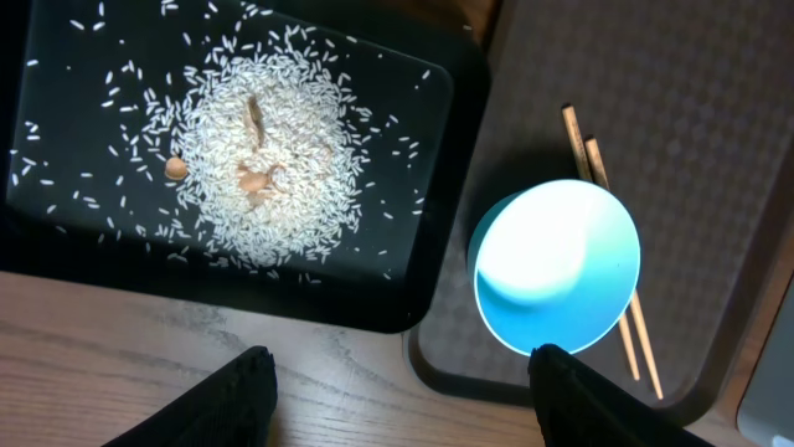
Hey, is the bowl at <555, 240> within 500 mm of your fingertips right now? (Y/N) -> Y
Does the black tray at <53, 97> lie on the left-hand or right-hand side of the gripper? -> Left
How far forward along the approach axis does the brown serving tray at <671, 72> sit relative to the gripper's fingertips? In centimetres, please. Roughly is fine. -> 26 cm
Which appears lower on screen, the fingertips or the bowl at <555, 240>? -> The fingertips
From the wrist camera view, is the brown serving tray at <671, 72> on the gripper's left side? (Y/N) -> N
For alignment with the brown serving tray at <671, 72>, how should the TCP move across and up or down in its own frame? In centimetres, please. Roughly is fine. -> 21 cm to the right; 4 cm up
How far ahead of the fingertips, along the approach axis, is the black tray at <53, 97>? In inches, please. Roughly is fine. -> 7 in
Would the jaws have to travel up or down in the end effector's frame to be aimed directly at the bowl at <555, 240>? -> Down
